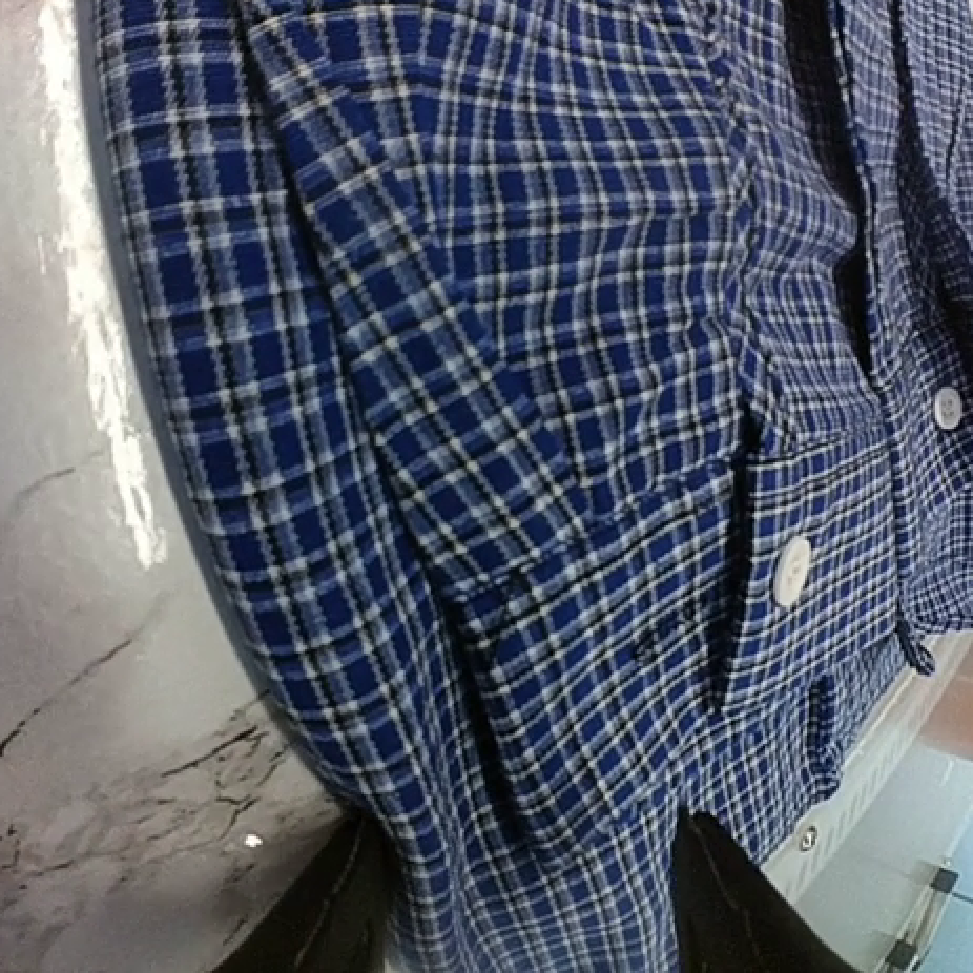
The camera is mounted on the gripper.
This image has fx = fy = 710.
> If an object sitting exactly at the photo's centre swapped places with the white button at [795, 557], which way would the white button at [795, 557] move, right or left?
left
> If someone said the camera shows the white button at [795, 557] on the gripper's right, would you disagree or agree?
agree
